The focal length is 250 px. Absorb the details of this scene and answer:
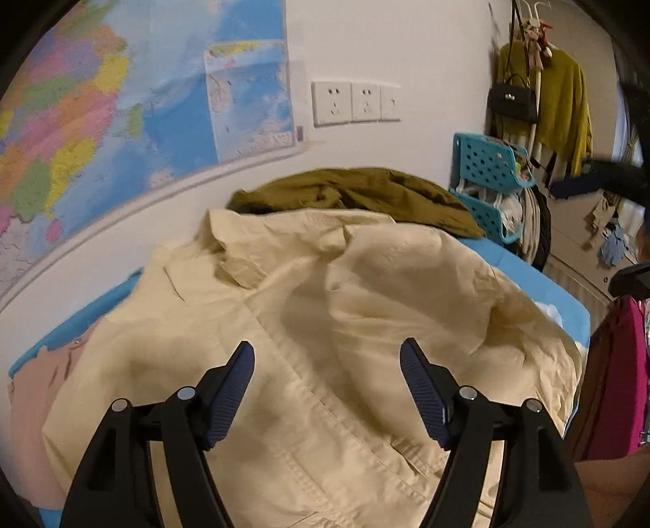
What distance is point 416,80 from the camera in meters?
0.421

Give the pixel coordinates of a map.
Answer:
(122, 101)

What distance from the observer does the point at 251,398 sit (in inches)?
7.85

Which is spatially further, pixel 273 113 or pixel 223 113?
pixel 273 113

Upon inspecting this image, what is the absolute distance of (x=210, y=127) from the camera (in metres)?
0.262

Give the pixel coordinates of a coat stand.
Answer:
(539, 83)

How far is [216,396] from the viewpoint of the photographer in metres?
0.072

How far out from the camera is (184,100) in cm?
21.6

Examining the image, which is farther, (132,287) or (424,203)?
(424,203)

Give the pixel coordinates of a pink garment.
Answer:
(33, 406)

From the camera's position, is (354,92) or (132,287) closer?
(132,287)

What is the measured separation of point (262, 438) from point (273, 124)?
393 millimetres

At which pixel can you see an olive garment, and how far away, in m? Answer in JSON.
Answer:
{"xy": [366, 195], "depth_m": 0.353}

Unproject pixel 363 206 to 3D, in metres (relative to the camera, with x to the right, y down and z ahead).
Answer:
(0.056, -0.107, 0.346)

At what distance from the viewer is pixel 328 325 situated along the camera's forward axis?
0.842 ft

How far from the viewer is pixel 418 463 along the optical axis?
0.149m

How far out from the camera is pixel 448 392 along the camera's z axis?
7.7cm

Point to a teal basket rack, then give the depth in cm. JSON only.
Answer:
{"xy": [492, 187], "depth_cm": 64.7}

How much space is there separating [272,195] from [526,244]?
3.342ft

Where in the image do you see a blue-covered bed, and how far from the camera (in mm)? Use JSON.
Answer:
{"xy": [522, 267], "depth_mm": 339}

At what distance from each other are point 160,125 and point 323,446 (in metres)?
0.389

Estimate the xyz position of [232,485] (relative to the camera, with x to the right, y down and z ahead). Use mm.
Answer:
(-73, 162, 138)

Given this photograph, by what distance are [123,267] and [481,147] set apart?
0.953 metres
